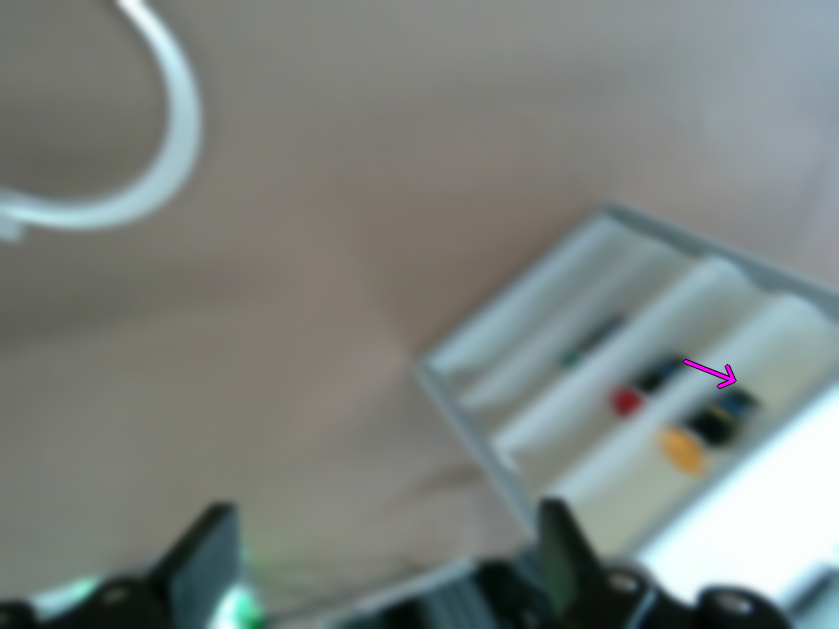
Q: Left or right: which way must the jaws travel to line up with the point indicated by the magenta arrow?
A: Right
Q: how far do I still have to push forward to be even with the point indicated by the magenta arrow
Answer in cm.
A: 24.0 centimetres
